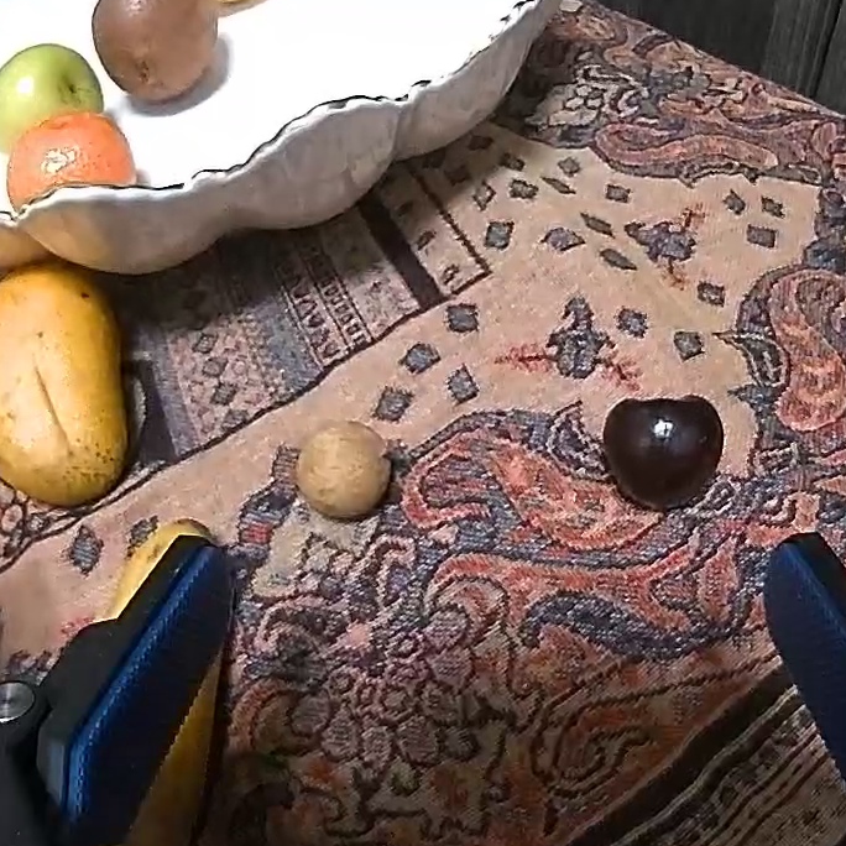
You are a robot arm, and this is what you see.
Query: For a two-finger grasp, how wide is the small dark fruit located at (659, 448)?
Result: Somewhere near 3 centimetres.
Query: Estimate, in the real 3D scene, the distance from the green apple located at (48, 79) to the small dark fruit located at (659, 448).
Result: Looks like 24 centimetres.
